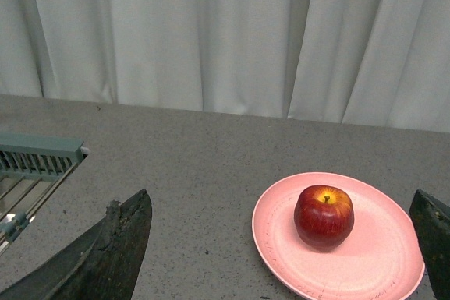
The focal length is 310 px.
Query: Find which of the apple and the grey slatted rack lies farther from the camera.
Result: The grey slatted rack.
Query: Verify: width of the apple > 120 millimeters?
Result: No.
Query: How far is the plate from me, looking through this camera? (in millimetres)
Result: 401 millimeters.
